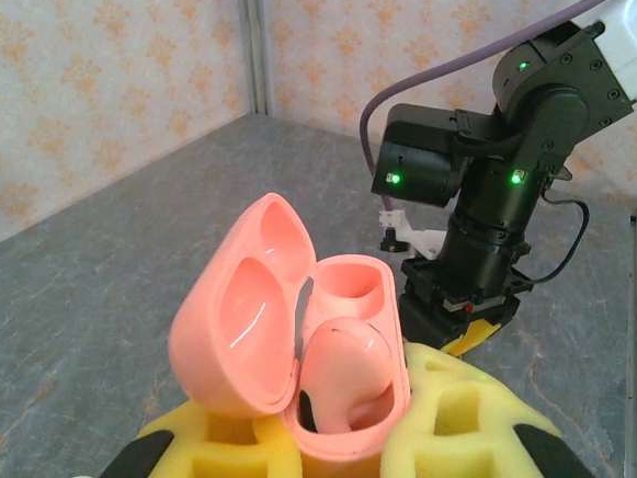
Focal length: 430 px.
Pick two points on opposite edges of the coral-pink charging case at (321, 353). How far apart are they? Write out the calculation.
True size ≈ 3.9 cm
Opposite edges: (200, 275), (406, 408)
Size in pixels = sqrt((406 - 200)^2 + (408 - 275)^2) = 245 px
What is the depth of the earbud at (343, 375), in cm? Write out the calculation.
True size ≈ 1.5 cm
Opposite edges: (300, 375), (391, 375)
Size in pixels = 391 - 300 = 91 px
Distance from the camera = focal length * true size / size in pixels = 430 * 1.5 / 91 = 7.1 cm
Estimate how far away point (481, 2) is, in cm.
63.4
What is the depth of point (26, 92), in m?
0.54
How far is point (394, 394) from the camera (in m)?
0.07
